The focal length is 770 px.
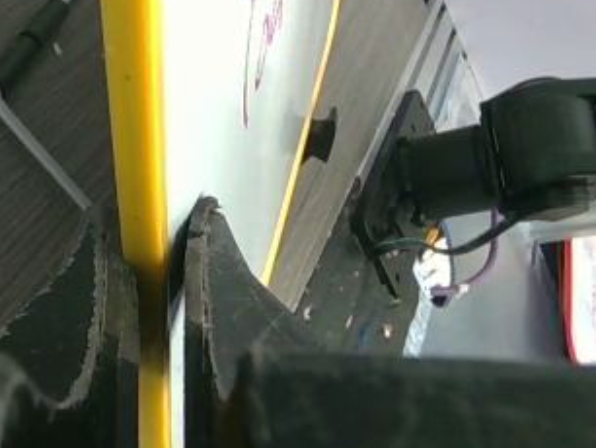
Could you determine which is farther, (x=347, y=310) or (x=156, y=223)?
(x=347, y=310)

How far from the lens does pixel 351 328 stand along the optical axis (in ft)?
1.577

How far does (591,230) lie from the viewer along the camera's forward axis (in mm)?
846

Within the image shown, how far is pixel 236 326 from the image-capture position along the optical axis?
8.9 centimetres

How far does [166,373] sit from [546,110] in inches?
17.23

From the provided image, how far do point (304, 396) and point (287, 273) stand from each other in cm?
39.5

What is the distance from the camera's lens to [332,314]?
0.465m

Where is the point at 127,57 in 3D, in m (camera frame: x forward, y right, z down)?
(0.089, -0.020, -0.020)

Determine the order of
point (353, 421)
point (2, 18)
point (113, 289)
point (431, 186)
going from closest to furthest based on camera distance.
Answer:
point (353, 421), point (113, 289), point (2, 18), point (431, 186)

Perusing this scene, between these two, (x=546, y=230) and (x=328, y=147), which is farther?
(x=546, y=230)

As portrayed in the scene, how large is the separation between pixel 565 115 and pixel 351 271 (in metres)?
0.166

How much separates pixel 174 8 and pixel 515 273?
2.560 ft

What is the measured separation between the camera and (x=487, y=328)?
2.345 feet

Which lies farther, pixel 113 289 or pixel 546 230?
pixel 546 230

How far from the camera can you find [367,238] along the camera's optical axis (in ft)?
1.679

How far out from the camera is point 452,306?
64.7 centimetres

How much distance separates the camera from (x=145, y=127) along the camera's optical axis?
95mm

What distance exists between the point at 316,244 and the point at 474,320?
0.269 m

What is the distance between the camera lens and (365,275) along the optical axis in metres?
0.514

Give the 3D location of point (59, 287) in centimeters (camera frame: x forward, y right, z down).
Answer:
(9.9, -3.1, 0.8)

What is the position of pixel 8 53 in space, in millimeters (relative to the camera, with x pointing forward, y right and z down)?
(269, -107, -63)

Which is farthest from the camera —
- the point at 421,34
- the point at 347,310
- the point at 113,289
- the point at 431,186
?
the point at 421,34
